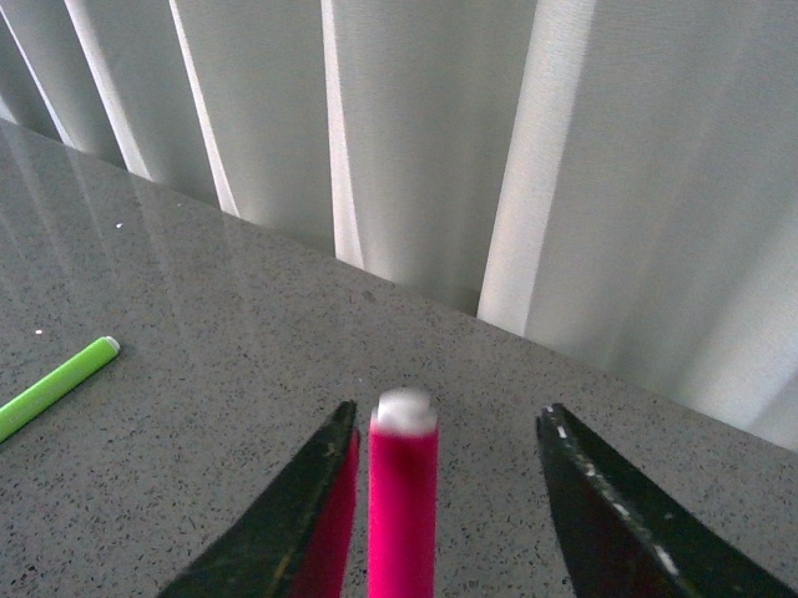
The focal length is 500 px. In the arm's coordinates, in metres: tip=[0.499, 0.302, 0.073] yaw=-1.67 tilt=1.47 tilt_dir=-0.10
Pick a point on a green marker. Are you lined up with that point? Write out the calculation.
Green marker: at (104, 349)
Where the gripper would land if it went straight down: (438, 418)
Gap right in the image ~ -0.210 m
Gap up in the image ~ 0.183 m
Image right, in the arm's axes = (cos(yaw), sin(yaw)) = (cos(-1.67), sin(-1.67)) = (-0.099, -0.995)
Image up, in the arm's axes = (-sin(yaw), cos(yaw)) = (0.995, -0.099)
Move = gap right * image right + gap up * image up = -0.210 * (-0.099, -0.995) + 0.183 * (0.995, -0.099) = (0.203, 0.191) m
New position = tip + move = (0.499, 0.302) + (0.203, 0.191) = (0.702, 0.493) m
Length of the move = sqrt(0.203**2 + 0.191**2) = 0.279 m
Lined up (within 0.02 m)? 0.279 >= 0.02, so no
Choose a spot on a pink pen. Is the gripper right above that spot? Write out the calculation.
Pink pen: at (405, 530)
Where the gripper would land if it went straight down: (438, 418)
Gap right in the image ~ -0.007 m
Gap up in the image ~ -0.013 m
Image right, in the arm's axes = (cos(yaw), sin(yaw)) = (cos(-1.67), sin(-1.67)) = (-0.099, -0.995)
Image up, in the arm's axes = (-sin(yaw), cos(yaw)) = (0.995, -0.099)
Move = gap right * image right + gap up * image up = -0.007 * (-0.099, -0.995) + (-0.013) * (0.995, -0.099) = (-0.012, 0.008) m
New position = tip + move = (0.499, 0.302) + (-0.012, 0.008) = (0.487, 0.310) m
Length of the move = sqrt((-0.012)**2 + 0.008**2) = 0.014 m
Lined up (within 0.02 m)? 0.014 < 0.02, so yes
